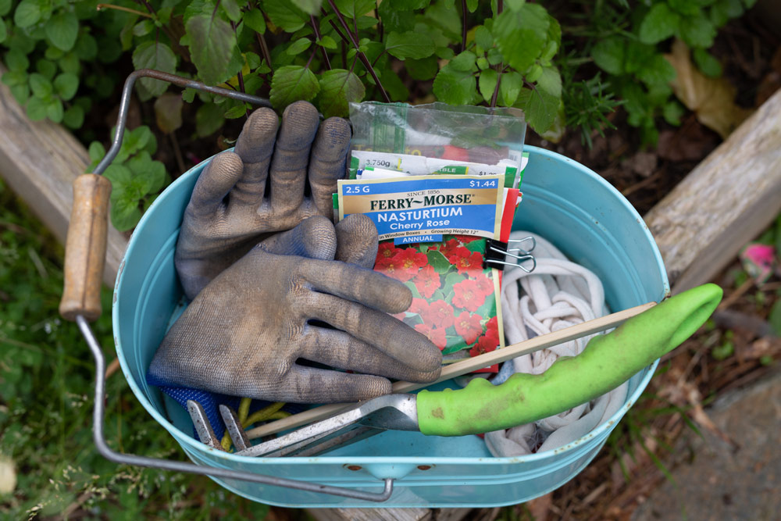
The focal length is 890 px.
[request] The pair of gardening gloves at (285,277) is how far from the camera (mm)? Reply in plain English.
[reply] Measured from the camera, the pair of gardening gloves at (285,277) is 461 mm away.
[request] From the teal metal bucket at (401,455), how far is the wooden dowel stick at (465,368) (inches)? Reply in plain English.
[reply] The estimated distance from the wooden dowel stick at (465,368) to the teal metal bucket at (401,455) is 3.0 in.
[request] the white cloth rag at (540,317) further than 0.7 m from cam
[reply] No.
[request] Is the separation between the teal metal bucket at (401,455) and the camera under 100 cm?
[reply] Yes.
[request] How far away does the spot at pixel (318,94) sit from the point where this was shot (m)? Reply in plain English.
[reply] The spot at pixel (318,94) lies at roughly 0.474 m from the camera.
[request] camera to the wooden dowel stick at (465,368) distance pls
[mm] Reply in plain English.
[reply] The estimated depth of the wooden dowel stick at (465,368) from the camera is 465 mm.
